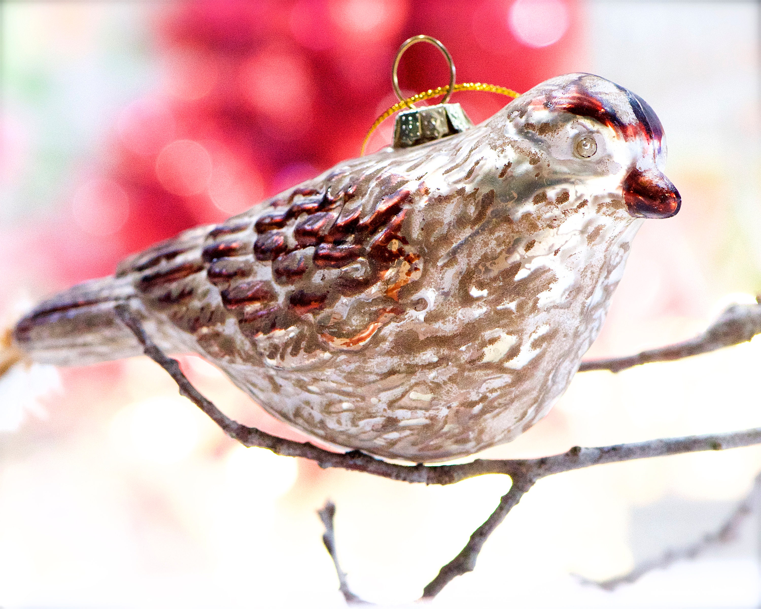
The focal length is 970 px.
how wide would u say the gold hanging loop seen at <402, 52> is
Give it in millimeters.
Around 11 mm
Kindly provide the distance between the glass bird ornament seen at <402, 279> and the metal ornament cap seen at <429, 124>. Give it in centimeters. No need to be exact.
Around 4 cm
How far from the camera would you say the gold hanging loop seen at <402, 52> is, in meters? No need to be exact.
Around 0.19 m
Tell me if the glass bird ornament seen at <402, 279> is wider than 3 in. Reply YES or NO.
NO
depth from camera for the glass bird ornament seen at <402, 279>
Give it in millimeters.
Around 155 mm
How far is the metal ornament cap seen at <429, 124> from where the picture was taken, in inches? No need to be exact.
Around 7 in
